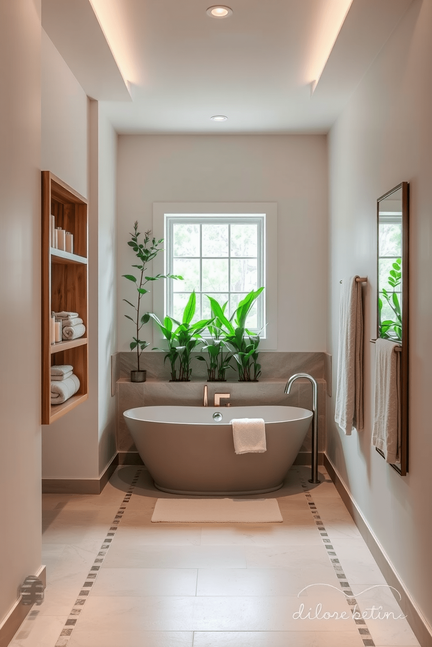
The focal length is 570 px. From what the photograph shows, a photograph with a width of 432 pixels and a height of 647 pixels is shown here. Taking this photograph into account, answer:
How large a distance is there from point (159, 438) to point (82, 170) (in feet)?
6.05

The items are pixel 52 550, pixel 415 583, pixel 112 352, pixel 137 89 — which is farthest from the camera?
pixel 112 352

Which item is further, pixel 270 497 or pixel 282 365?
pixel 282 365

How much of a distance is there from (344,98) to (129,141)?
1.80m

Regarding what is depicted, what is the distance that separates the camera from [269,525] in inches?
134

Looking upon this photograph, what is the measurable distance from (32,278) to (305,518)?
2.20 m

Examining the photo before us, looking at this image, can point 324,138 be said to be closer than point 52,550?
No

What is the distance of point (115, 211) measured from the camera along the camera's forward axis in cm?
464

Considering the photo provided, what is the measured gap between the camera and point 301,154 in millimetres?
4691

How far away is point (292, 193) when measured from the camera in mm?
4715

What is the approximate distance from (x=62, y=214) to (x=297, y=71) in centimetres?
167

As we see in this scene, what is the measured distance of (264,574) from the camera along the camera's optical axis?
2779 mm

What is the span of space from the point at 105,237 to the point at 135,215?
571mm

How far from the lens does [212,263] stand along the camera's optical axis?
4.86 meters

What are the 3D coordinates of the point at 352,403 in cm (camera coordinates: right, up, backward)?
(80, -47, -336)

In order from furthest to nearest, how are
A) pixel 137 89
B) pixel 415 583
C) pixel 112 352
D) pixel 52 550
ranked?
pixel 112 352 → pixel 137 89 → pixel 52 550 → pixel 415 583

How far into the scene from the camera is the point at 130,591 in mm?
2611

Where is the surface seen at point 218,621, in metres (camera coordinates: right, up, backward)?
(0.01, -1.23, -2.36)

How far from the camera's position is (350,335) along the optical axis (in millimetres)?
3361

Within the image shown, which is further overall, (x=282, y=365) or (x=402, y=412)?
(x=282, y=365)

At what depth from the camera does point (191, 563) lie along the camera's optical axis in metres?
2.91

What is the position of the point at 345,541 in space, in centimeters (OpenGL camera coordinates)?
(71, -120, -315)

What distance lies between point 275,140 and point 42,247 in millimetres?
2778
